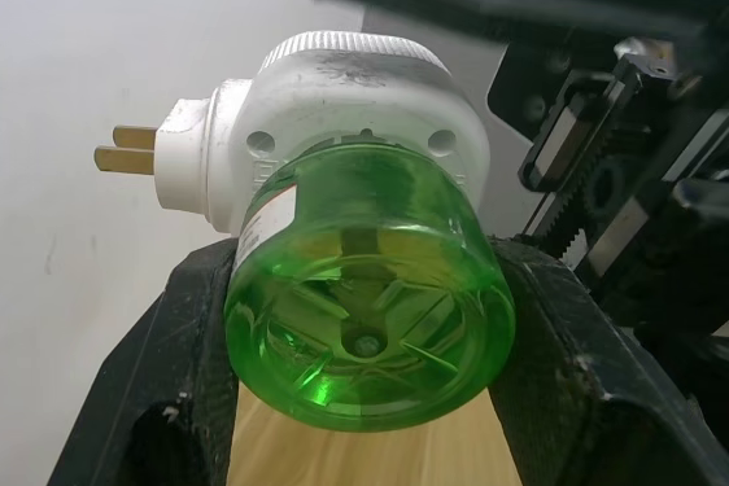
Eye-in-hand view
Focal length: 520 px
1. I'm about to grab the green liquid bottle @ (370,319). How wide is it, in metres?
Measured across, the green liquid bottle @ (370,319) comes to 0.036 metres.
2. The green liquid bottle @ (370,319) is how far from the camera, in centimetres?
The green liquid bottle @ (370,319) lies at roughly 7.2 centimetres from the camera.
